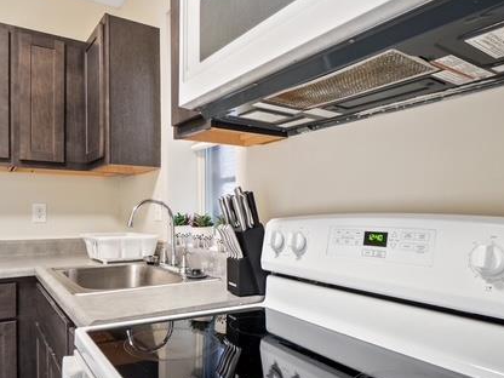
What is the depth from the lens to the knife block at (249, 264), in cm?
117.4
